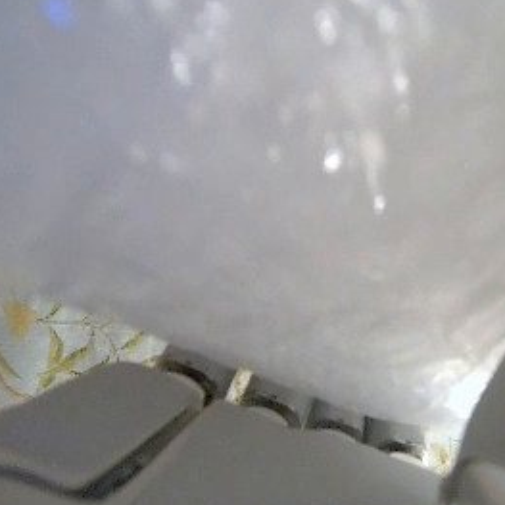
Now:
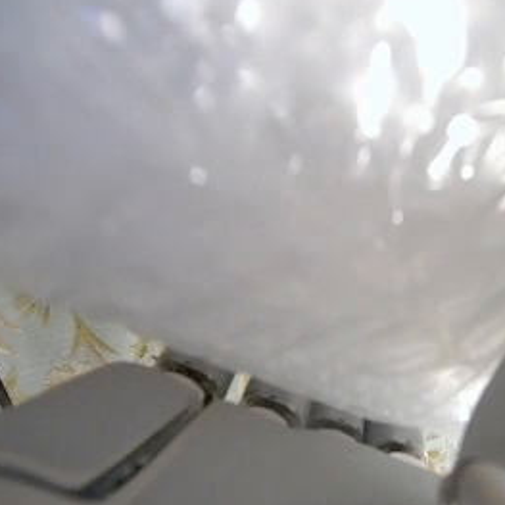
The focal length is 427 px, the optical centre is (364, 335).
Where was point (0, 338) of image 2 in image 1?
out of view
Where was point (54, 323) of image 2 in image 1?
out of view
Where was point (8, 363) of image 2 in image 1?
out of view
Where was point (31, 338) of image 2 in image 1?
out of view
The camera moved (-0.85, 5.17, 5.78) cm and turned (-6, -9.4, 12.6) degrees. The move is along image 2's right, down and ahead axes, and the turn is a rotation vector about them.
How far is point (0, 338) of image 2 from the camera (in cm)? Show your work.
Same point in image 1: out of view, so can't triangulate
Estimated depth ≈ 55.3 cm
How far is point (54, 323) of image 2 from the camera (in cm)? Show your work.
Same point in image 1: out of view, so can't triangulate
Estimated depth ≈ 54.9 cm
